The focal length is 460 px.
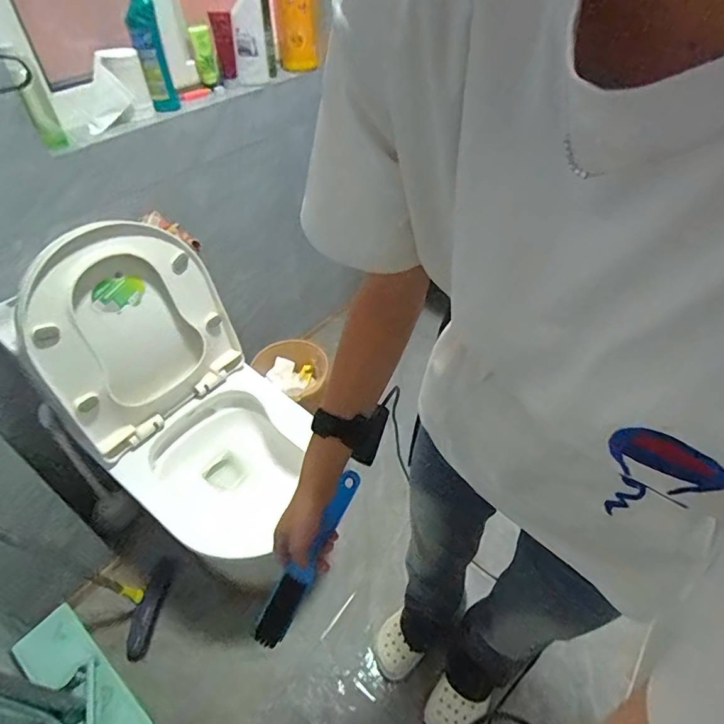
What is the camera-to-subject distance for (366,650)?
1.128 m

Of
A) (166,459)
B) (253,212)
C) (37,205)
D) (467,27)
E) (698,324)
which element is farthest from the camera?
(253,212)

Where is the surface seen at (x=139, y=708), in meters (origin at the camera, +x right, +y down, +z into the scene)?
(-0.418, 0.652, 0.863)

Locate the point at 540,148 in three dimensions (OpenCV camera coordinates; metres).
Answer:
(0.080, -0.095, 0.204)

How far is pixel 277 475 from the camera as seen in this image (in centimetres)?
138.8

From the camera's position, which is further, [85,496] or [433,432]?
[85,496]

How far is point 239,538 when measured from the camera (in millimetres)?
1300

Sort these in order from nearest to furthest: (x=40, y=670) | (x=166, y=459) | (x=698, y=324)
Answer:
(x=698, y=324)
(x=40, y=670)
(x=166, y=459)

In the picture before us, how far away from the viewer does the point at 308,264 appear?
172.9 cm

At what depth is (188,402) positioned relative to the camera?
1.110m

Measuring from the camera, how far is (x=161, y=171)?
109.3 centimetres

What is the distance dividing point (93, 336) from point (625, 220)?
0.961 meters

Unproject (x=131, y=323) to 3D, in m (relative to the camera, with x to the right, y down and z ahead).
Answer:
(-0.482, -0.079, 0.958)

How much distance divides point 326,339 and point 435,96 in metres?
1.602

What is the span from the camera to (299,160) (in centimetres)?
135.8

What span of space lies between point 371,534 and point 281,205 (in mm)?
979

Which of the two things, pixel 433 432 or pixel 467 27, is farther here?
pixel 433 432

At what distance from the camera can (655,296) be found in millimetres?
185

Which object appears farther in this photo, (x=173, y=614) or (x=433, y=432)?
(x=173, y=614)

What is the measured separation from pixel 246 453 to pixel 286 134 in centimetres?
91.8

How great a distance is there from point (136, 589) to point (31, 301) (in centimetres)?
74.2

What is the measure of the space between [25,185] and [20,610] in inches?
36.05

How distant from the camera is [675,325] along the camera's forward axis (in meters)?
0.182
